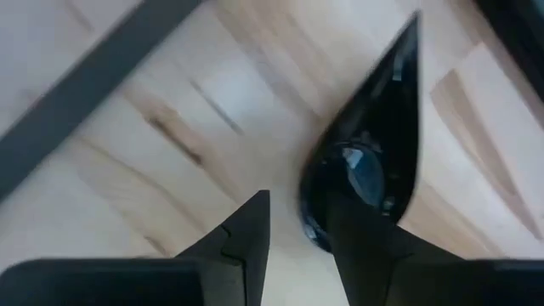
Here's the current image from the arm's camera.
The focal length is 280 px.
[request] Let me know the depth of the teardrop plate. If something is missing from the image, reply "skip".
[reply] ~11.7 centimetres.
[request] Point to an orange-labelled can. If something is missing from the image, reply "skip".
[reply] skip
